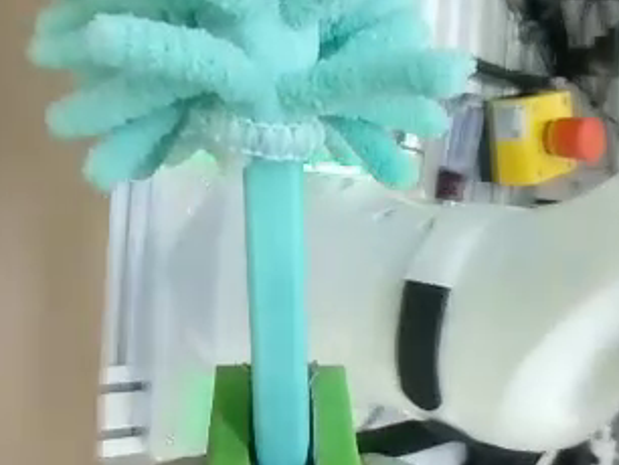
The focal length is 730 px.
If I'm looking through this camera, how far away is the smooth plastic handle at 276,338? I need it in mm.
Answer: About 123 millimetres from the camera.
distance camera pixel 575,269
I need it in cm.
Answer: Looks like 26.9 centimetres.
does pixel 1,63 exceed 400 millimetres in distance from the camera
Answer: Nope
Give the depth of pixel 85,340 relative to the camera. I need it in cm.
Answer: The camera is 26.5 centimetres from pixel 85,340.
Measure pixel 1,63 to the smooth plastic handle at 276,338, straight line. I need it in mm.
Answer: It comes to 167 millimetres.
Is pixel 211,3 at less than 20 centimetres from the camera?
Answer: Yep
